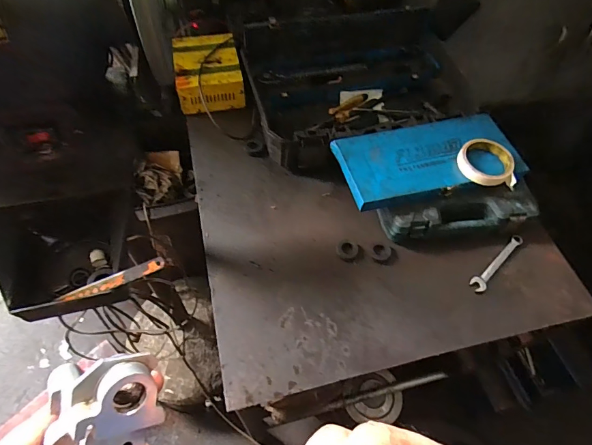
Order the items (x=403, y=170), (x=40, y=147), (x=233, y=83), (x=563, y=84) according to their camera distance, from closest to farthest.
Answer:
(x=40, y=147), (x=403, y=170), (x=233, y=83), (x=563, y=84)

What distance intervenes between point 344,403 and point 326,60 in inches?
37.57

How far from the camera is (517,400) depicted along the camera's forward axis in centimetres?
111.0

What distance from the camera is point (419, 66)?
0.909 metres

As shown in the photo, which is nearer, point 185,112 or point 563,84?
point 185,112

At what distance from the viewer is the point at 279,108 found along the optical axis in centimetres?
81.6

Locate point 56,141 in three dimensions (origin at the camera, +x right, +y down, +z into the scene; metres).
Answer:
(-0.242, -0.082, 0.386)

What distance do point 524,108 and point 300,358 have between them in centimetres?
137.0

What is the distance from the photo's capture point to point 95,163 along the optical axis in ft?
1.357

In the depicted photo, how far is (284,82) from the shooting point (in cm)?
84.0

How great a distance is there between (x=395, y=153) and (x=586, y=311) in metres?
0.415

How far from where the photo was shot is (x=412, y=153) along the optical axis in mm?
712

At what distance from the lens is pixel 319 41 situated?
87.2 cm

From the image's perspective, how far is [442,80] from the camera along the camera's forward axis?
905 mm

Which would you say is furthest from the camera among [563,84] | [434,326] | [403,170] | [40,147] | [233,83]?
[563,84]

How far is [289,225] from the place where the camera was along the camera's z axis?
0.721m

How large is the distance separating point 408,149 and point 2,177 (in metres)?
0.614

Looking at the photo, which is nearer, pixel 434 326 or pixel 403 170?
pixel 434 326

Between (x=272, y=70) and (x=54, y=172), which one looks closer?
(x=54, y=172)

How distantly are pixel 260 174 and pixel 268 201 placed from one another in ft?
0.210

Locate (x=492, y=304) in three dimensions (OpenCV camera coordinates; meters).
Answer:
(0.330, 0.137, 0.642)

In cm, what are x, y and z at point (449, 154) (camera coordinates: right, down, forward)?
(28.3, -12.5, 70.4)

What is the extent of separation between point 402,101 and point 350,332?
56.0 cm
